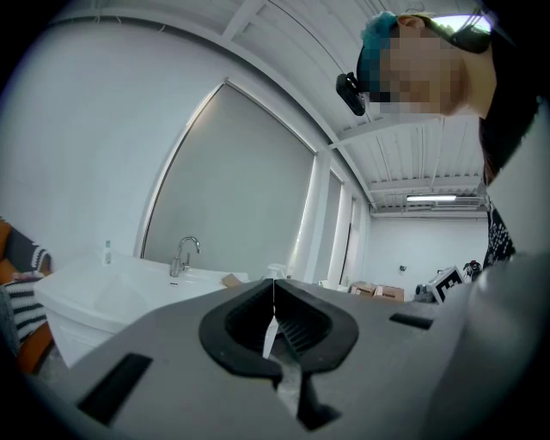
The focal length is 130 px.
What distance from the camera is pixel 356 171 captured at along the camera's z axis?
81.68 inches

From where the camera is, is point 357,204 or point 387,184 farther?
point 357,204

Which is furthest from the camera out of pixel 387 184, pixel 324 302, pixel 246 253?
pixel 387 184

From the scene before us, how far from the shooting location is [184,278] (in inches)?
23.53

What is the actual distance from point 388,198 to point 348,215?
1.556m

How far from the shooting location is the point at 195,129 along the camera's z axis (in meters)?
0.816

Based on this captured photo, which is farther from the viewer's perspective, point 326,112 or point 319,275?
point 319,275

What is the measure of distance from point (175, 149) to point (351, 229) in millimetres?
3278

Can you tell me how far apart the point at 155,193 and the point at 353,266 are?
131.12 inches

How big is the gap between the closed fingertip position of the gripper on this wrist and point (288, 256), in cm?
142.5

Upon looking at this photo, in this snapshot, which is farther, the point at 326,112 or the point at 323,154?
the point at 323,154

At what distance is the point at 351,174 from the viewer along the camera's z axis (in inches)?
89.13

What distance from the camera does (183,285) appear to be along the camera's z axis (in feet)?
1.704

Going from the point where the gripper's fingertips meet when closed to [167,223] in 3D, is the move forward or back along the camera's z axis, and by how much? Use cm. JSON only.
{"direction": "forward", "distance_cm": 62.8}

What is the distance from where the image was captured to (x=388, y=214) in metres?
2.844

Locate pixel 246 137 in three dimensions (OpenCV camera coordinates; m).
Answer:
(-0.239, -0.740, 1.095)

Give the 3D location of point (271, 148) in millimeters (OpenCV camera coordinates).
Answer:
(-7, -727, 1279)

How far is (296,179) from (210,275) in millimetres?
1335

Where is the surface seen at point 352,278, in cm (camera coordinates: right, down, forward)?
(181.6, 139.5, 247.6)

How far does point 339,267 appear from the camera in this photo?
210.0 centimetres

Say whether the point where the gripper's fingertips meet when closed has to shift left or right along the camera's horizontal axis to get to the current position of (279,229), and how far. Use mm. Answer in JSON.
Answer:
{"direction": "right", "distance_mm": 76}

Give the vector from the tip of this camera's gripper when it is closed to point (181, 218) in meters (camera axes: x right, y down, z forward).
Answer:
(-0.635, -0.040, 0.691)

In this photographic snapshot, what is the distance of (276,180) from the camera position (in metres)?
1.330

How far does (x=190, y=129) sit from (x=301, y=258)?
1704 millimetres

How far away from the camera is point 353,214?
9.053 feet

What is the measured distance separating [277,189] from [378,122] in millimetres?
1589

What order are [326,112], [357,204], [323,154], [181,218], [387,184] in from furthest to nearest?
[357,204], [387,184], [323,154], [326,112], [181,218]
